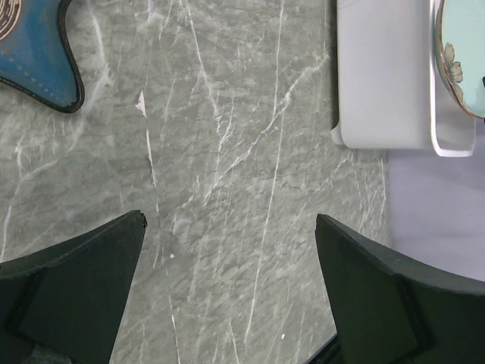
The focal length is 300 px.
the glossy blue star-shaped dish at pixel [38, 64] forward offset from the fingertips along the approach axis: 12.6 centimeters.
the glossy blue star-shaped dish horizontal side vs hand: Left.
